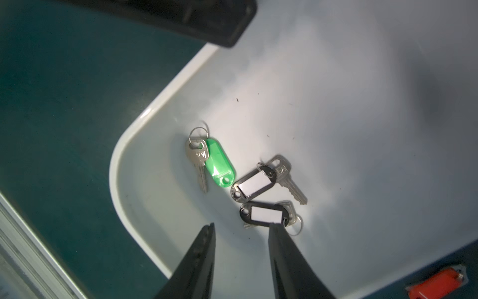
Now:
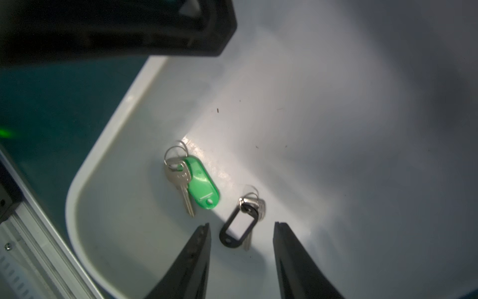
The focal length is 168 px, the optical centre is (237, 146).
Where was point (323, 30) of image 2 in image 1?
[265, 12]
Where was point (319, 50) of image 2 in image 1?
[260, 31]
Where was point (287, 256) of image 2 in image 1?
on the gripper
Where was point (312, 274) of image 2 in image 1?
on the gripper
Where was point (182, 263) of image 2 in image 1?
on the gripper
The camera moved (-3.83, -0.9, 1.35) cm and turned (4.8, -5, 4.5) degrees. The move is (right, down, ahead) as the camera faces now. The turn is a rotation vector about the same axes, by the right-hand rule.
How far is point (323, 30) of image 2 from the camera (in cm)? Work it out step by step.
Same point in image 1: (265, 12)
Lens distortion: small, but non-square pixels can throw off triangulation
Estimated depth: about 12.7 cm
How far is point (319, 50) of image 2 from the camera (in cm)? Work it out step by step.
Same point in image 1: (260, 31)
Lens distortion: small, but non-square pixels can throw off triangulation
Estimated depth: about 12.9 cm
